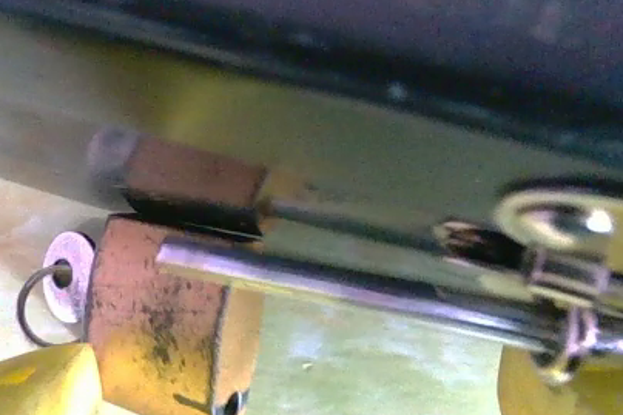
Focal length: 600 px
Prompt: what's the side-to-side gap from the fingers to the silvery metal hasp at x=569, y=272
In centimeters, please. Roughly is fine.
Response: My estimate is 2 cm to the right.

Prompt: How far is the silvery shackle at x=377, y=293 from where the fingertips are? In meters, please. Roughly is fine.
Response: I estimate 0.03 m.

